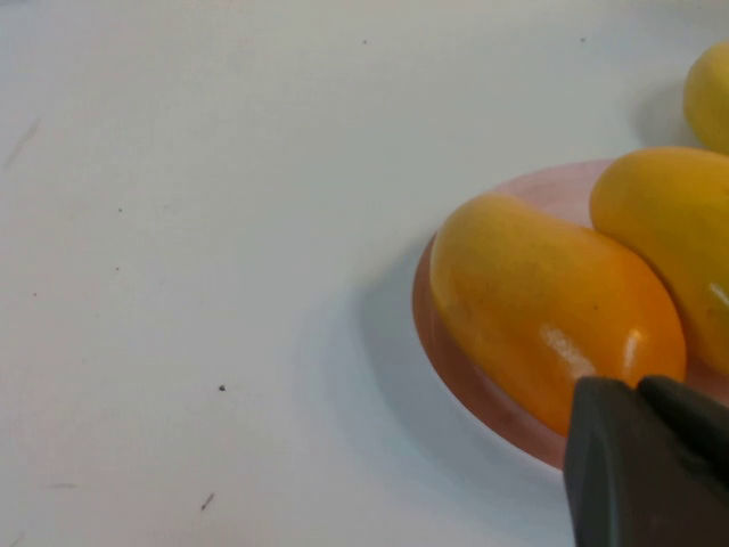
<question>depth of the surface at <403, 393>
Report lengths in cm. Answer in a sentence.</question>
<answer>It's 27.1 cm away.</answer>
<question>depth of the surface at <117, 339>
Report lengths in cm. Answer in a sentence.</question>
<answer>It's 31.5 cm away.</answer>
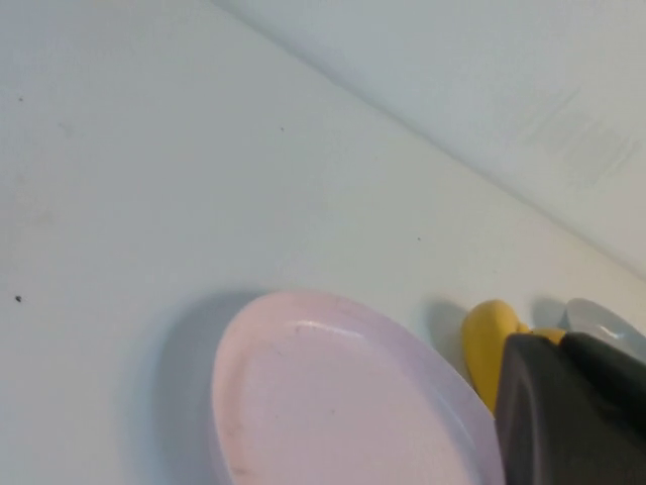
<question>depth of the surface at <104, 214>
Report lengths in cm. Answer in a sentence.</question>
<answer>It's 32.4 cm away.</answer>
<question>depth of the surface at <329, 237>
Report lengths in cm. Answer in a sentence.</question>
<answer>It's 44.0 cm away.</answer>
